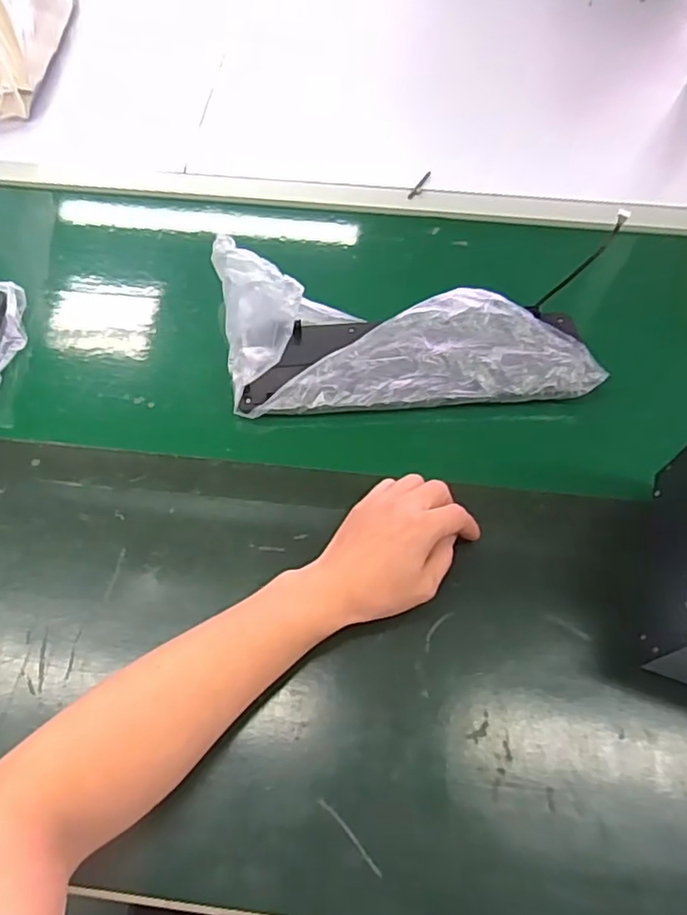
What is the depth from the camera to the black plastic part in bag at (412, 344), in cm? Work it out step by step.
Opposite edges: (212, 245), (628, 219)
True size parallel to the image plane ≈ 42.7 cm
Apparent size = √((628 − 212)² + (245 − 219)²) = 417 px
Focal length ≈ 600 px
Distance from the camera = focal length × true size / apparent size = 600 × 42.7 / 417 = 61.4 cm
